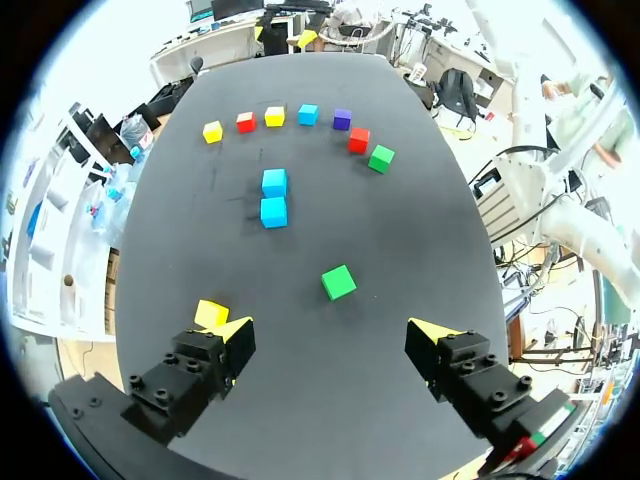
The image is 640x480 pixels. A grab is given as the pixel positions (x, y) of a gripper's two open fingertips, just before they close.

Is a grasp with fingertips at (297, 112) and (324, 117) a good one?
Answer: Yes

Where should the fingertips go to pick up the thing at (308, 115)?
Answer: [[296, 117], [321, 120]]

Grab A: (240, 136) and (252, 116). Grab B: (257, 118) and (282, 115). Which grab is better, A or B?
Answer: A

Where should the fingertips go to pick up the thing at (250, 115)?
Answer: [[235, 128], [260, 123]]

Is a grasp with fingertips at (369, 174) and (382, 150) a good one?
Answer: Yes

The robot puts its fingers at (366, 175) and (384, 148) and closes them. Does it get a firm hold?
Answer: Yes

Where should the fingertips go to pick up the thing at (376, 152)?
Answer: [[365, 156], [393, 169]]

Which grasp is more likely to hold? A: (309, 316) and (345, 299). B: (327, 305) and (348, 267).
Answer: B

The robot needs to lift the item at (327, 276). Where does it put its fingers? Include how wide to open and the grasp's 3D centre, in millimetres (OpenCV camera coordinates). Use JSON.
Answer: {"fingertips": [[317, 294], [355, 276]], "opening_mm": 52, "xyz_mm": [9, 49, 252]}

